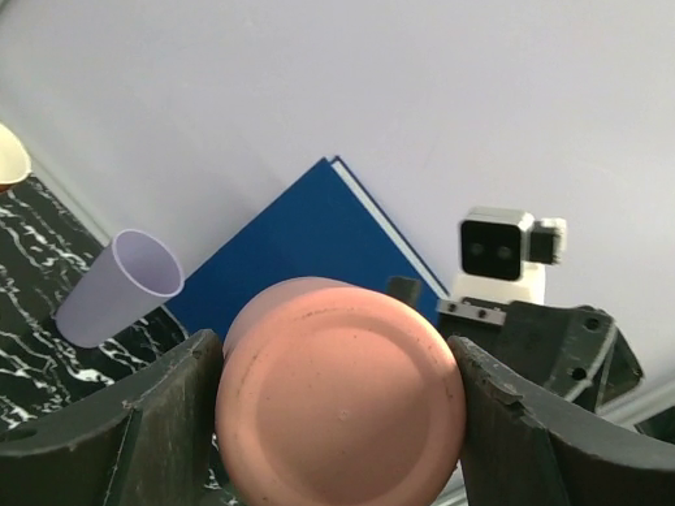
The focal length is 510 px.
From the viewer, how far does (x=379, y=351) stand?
0.379ft

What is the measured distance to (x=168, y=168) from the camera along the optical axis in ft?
2.46

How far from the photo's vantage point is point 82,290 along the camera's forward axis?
53.2 cm

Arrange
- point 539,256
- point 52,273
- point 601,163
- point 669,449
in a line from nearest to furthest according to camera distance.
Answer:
point 669,449
point 539,256
point 52,273
point 601,163

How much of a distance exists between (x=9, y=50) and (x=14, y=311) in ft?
1.38

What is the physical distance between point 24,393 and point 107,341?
12.6 centimetres

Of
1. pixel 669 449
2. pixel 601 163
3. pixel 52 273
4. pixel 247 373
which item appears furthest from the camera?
pixel 601 163

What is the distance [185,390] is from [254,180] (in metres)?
0.65

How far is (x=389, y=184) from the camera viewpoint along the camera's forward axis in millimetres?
713

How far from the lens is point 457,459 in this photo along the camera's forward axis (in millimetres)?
117

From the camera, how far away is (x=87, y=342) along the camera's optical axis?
1.838 ft

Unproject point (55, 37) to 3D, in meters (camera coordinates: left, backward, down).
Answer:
(0.388, -0.714, -0.297)

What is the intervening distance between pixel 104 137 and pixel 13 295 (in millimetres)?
302

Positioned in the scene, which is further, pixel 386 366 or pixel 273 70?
pixel 273 70

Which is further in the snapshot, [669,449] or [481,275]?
[481,275]

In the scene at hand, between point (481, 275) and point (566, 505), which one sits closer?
point (566, 505)

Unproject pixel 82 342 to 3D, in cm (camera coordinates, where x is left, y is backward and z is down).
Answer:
(28.2, -55.8, 10.0)

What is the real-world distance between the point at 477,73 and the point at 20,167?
0.56 m

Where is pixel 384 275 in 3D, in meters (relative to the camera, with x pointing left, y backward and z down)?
(-0.059, -0.639, 0.028)

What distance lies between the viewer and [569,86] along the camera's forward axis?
2.112 feet

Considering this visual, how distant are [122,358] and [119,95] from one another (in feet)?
1.23

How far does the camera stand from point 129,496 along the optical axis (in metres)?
0.08

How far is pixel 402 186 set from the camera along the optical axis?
71.1 cm
